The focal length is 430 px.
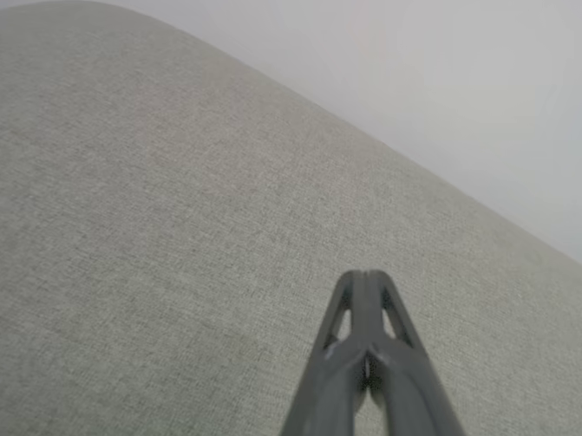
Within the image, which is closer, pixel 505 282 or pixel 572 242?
pixel 505 282

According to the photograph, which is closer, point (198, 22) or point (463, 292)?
point (463, 292)

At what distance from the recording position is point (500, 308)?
28.6 cm

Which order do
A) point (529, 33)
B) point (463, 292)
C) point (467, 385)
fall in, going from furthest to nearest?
point (529, 33) → point (463, 292) → point (467, 385)

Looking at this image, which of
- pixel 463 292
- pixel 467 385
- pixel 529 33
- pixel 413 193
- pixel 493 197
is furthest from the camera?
pixel 493 197

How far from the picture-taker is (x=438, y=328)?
0.812 feet

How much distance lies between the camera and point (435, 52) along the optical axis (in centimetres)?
54.4

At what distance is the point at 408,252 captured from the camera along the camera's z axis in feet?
0.959

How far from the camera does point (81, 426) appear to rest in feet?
0.522

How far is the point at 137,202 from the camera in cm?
23.9

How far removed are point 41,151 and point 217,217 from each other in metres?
0.096

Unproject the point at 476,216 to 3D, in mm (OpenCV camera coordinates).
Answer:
(179, -2, 393)

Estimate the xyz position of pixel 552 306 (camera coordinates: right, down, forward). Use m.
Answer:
(0.214, 0.073, 0.320)

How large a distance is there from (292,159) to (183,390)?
19.3cm

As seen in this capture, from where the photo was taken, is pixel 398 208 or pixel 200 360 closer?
pixel 200 360

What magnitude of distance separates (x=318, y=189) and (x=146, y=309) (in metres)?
0.152

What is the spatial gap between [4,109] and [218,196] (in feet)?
0.412

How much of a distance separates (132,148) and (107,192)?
4.4 cm

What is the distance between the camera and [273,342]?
204 millimetres

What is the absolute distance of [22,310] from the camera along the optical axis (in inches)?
7.07

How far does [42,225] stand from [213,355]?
0.319ft

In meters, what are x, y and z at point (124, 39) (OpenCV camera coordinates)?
(-0.140, -0.153, 0.388)

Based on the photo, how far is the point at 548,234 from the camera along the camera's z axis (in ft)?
2.115
